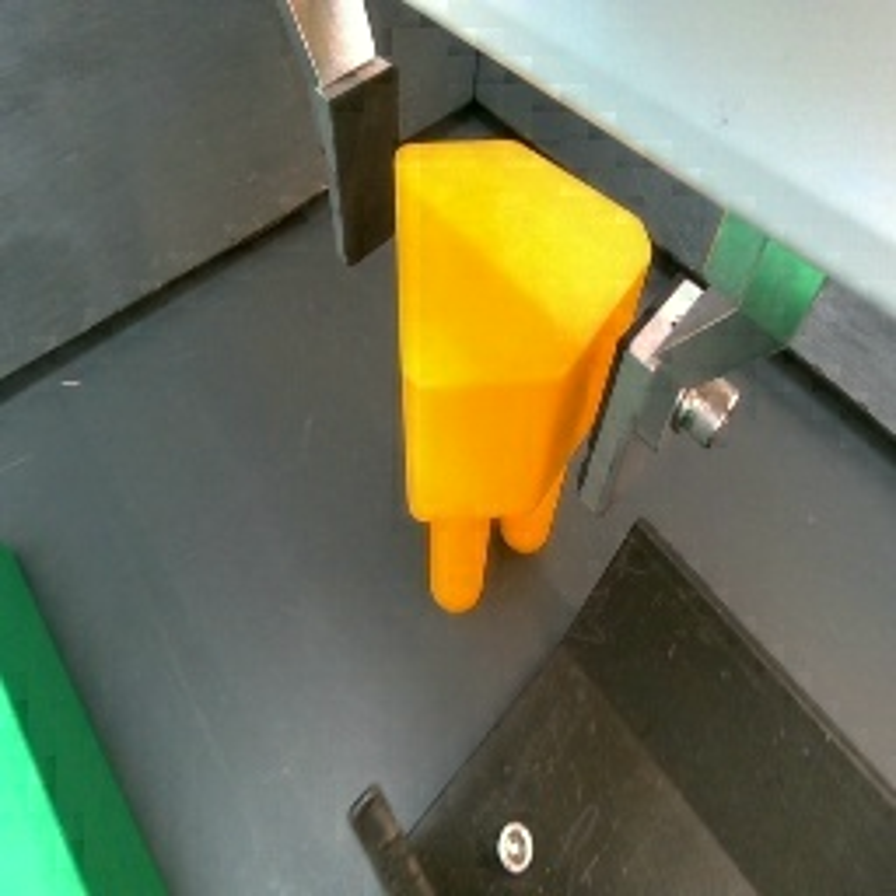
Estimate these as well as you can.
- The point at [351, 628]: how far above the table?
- about 0.0 centimeters
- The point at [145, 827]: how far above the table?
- about 0.0 centimeters
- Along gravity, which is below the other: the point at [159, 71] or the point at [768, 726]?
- the point at [768, 726]
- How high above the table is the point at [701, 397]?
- about 9.7 centimeters
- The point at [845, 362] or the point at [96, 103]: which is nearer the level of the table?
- the point at [845, 362]
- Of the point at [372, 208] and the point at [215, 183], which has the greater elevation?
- the point at [372, 208]
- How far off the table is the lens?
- about 18.1 centimeters
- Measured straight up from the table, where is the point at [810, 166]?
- about 14.8 centimeters
